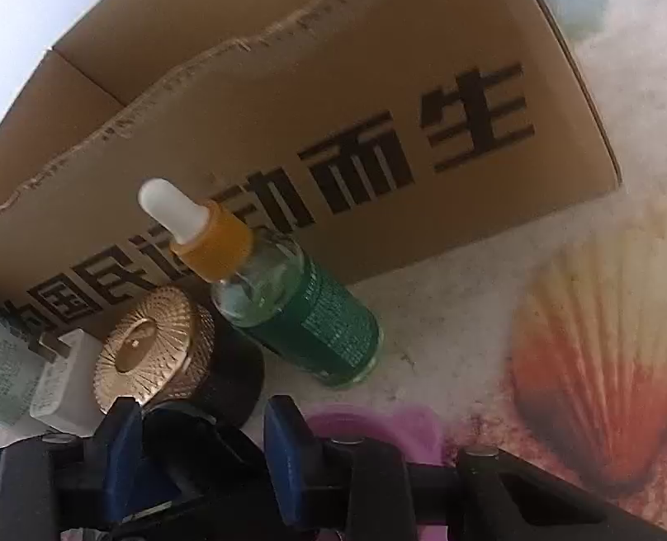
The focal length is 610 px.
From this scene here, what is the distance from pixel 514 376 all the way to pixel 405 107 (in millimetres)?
84

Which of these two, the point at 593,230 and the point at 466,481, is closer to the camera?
the point at 466,481

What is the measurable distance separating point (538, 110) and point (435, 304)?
0.255 feet

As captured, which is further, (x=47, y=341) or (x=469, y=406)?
(x=47, y=341)

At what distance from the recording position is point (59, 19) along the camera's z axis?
1.091m

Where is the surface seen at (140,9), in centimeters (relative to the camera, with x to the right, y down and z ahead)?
(-12.1, -17.3, 36.5)

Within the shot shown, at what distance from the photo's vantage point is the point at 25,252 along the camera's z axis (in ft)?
0.760

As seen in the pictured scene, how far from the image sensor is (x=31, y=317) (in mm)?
281

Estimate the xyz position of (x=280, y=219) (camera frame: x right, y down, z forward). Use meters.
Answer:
(-0.018, -0.017, 0.208)

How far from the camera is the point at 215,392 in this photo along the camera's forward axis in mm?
220

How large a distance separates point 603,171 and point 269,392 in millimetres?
146

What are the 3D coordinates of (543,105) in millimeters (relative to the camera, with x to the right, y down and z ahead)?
(60, -44, 160)

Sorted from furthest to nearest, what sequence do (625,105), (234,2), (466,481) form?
1. (234,2)
2. (625,105)
3. (466,481)

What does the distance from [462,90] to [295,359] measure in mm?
100

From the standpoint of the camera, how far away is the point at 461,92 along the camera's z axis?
158 millimetres

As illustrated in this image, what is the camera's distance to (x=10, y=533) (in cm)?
6.0

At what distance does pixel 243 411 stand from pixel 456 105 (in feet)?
0.454

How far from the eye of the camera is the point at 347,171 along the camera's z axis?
187mm

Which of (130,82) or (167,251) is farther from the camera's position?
(130,82)

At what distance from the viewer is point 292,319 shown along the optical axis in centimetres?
18.5

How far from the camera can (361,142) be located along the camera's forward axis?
0.176 m

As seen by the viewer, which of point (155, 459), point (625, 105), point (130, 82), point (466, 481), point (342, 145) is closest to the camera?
point (466, 481)

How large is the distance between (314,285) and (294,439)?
3.53 inches
